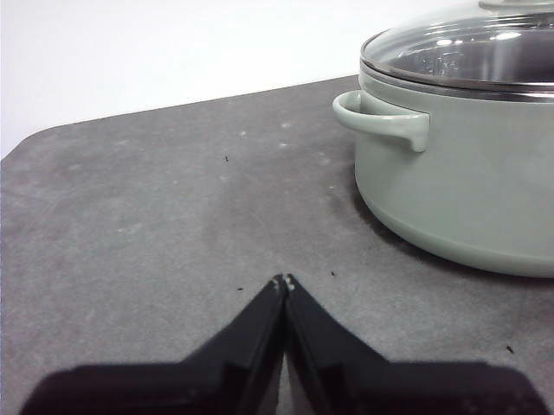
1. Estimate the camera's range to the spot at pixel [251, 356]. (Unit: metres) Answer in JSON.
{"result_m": 0.081}
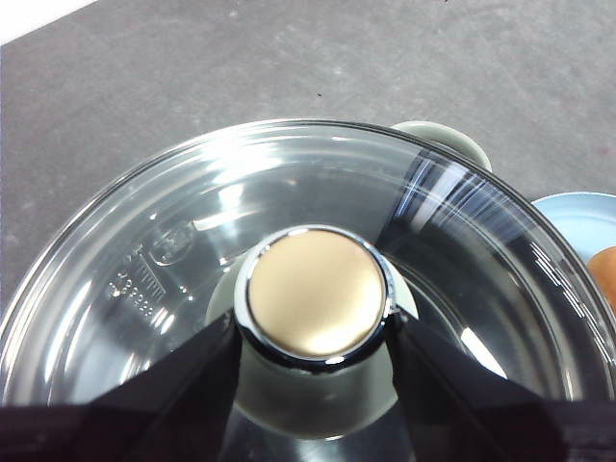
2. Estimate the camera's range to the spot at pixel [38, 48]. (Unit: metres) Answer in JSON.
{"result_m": 0.460}
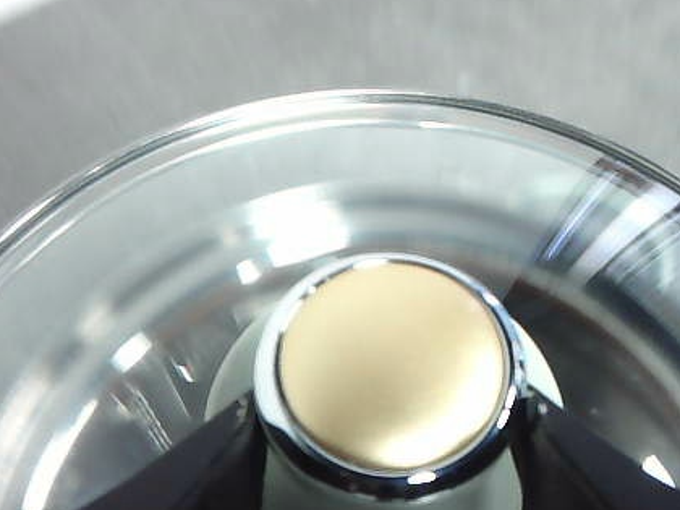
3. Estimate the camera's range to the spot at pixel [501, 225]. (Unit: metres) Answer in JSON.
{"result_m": 0.212}
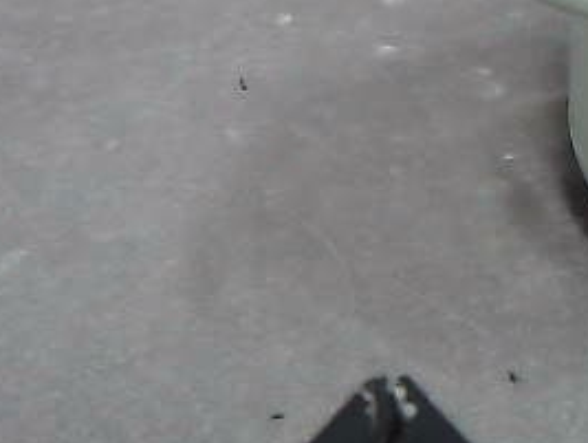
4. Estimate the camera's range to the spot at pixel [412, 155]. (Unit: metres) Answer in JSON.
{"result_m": 0.426}
